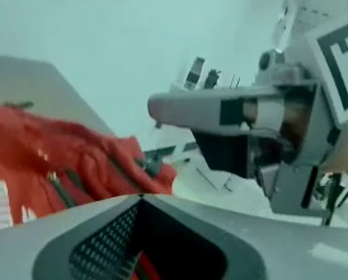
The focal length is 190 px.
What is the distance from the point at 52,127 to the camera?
274mm

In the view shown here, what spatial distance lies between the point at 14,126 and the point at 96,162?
127 mm

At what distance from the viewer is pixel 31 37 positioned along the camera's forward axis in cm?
58.6

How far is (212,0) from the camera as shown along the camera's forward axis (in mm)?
1282

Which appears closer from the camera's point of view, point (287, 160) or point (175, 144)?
point (287, 160)

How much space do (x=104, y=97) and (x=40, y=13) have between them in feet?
1.95

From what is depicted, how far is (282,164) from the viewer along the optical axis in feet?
0.49

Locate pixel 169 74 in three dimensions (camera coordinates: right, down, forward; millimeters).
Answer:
(-23, -490, 1393)

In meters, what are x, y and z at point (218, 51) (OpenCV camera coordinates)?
(0.456, -0.825, 1.725)

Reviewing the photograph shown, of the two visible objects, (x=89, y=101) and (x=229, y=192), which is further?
(x=229, y=192)

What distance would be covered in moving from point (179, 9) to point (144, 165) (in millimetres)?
1195

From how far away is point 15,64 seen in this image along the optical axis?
51.3cm

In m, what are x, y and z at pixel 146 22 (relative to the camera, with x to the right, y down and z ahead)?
(-0.140, -0.687, 0.984)

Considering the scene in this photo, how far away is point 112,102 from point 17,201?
1095 mm

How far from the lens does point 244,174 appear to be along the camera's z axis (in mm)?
190

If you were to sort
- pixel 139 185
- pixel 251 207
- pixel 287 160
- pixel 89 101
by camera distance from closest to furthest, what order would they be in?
pixel 287 160 → pixel 139 185 → pixel 89 101 → pixel 251 207

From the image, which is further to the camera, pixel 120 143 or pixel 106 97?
pixel 106 97

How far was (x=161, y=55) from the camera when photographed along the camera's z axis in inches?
48.18

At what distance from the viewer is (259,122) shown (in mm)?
135

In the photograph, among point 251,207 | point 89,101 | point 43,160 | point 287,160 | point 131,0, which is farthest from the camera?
point 251,207

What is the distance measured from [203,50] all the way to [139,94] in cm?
72.8

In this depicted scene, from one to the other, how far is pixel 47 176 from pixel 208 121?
16.7 centimetres

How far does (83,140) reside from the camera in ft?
0.96
